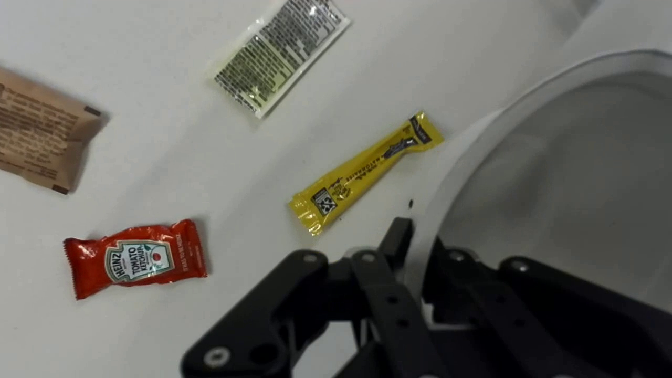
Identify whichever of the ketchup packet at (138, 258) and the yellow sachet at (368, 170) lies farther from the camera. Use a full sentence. Comparing the yellow sachet at (368, 170) and the ketchup packet at (138, 258), the more distant object is the yellow sachet.
